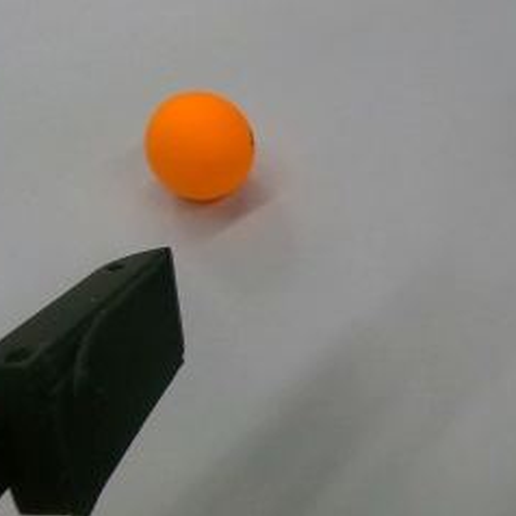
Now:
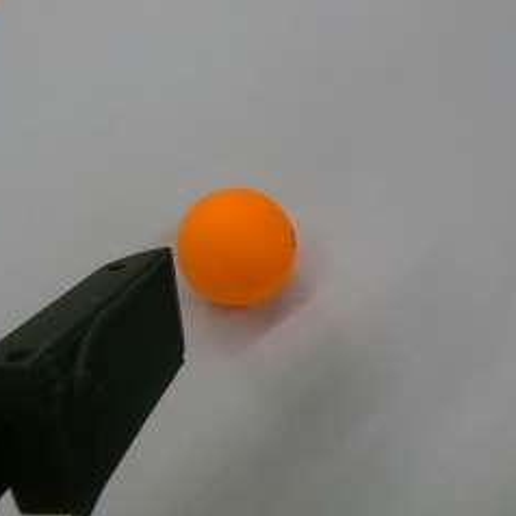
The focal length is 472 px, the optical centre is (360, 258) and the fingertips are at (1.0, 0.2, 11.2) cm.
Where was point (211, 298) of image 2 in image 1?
[178, 192]
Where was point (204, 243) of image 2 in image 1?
[171, 144]
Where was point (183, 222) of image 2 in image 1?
[150, 122]
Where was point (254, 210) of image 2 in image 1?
[217, 114]
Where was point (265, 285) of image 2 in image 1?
[228, 183]
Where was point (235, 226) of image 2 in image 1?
[198, 124]
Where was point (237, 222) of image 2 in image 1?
[200, 121]
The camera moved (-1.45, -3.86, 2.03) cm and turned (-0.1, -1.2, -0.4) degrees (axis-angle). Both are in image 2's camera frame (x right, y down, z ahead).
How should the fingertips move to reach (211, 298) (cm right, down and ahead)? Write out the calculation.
Match in image 1: (178, 192)
Lens distortion: small
Corrected for the turn = (178, 192) rotated by (0.1, 1.2, 0.4) degrees = (190, 190)
Shift in y = 190 − 298 = -108 px
Pixels from centre = 190 − 258 = -68 px
Depth = (focal length × move down − pixels from centre × move ahead) ÷ shift = (472 × (-3.86) − (-68) × 2.03) ÷ (-108) = (-1821.92 − (-138.04)) ÷ (-108) = -1683.88 ÷ (-108) = 15.6 cm
Right of the camera = (x − centre x) × depth ÷ focal length = (211 − 360) × 15.6 ÷ 472 = -4.9 cm
Down from the camera = (y − centre y) × depth ÷ focal length = (298 − 258) × 15.6 ÷ 472 = 1.3 cm
Offset = (right, down, depth) − fingertips = (-4.9, 1.3, 15.6) − (1.0, 0.2, 11.2) = (-5.9, 1.1, 4.4) cm
Between the fingers? no
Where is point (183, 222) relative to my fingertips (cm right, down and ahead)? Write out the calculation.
Match in image 1: (150, 122)
Lens distortion: small
Corrected for the turn = (150, 122) rotated by (0.1, 1.2, 0.4) degrees = (163, 121)
Shift in y = 121 − 222 = -101 px
Pixels from centre = 121 − 258 = -137 px
Depth = (focal length × move down − pixels from centre × move ahead) ÷ shift = (472 × (-3.86) − (-137) × 2.03) ÷ (-101) = (-1821.92 − (-278.11)) ÷ (-101) = -1543.81 ÷ (-101) = 15.3 cm
Right of the camera = (x − centre x) × depth ÷ focal length = (183 − 360) × 15.3 ÷ 472 = -5.7 cm
Down from the camera = (y − centre y) × depth ÷ focal length = (222 − 258) × 15.3 ÷ 472 = -1.2 cm
Offset = (right, down, depth) − fingertips = (-5.7, -1.2, 15.3) − (1.0, 0.2, 11.2) = (-6.7, -1.4, 4.1) cm
Between the fingers? no
